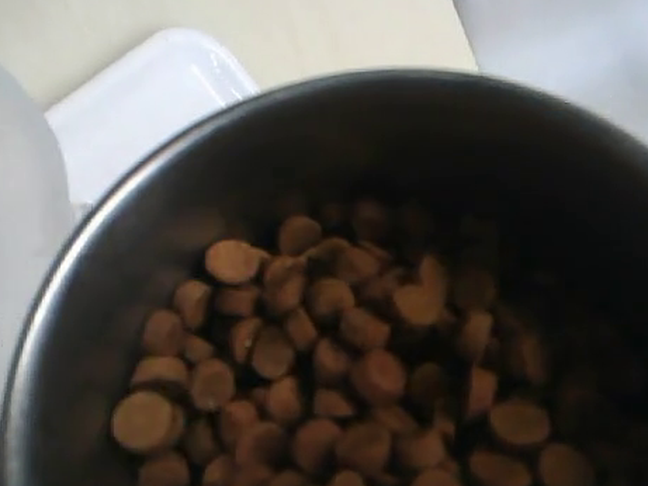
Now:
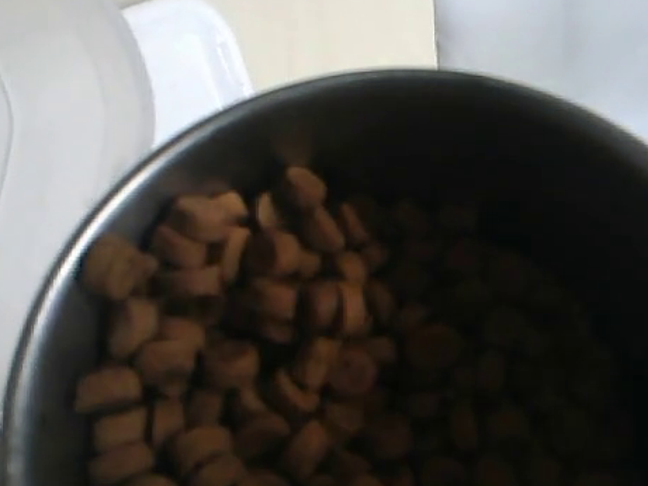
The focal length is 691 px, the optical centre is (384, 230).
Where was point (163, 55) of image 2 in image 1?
[170, 94]
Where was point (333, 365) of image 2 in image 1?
moved
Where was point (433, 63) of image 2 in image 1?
[453, 14]
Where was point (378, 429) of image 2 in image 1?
on the gripper
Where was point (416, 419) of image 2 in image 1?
on the gripper
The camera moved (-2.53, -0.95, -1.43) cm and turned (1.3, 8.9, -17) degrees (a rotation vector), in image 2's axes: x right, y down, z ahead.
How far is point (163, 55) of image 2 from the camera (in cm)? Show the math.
Match in image 1: (170, 94)
Lens distortion: small
Without the rotation = (170, 94) rotated by (-1.3, -8.9, 17) degrees = (100, 27)
Shift in x = 100 − 163 = -63 px
Pixels from centre = 100 − 384 = -284 px
Depth = (focal length × move right − pixels from centre × move ahead) / shift = (691 × (-2.53) − (-284) × (-1.43)) / (-63) = (-1748.23 − 406.12) / (-63) = -2154.35 / (-63) = 34.2 cm
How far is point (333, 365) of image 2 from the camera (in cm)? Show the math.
Match in image 1: it moved, so can't triangulate
Estimated depth ≈ 9.8 cm
